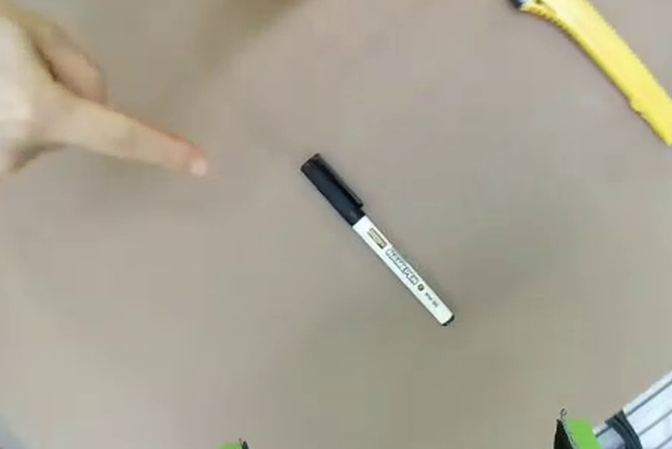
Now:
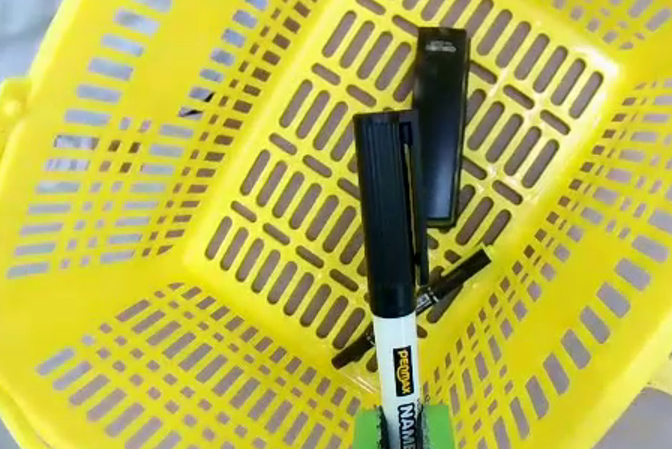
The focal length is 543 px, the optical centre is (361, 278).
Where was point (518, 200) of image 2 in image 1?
out of view
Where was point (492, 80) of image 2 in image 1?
out of view
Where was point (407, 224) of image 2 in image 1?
moved
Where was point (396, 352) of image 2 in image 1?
moved
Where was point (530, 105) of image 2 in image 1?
out of view
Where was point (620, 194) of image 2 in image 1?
out of view
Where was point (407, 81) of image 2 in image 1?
out of view
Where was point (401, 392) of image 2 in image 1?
moved
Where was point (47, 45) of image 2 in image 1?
out of view
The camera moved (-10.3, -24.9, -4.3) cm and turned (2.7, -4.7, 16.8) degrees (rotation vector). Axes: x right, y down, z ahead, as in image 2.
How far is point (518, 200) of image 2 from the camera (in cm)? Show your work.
Match in image 1: out of view, so can't triangulate
Depth ≈ 33.1 cm
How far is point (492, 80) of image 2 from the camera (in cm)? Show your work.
Match in image 1: out of view, so can't triangulate
Depth ≈ 31.7 cm
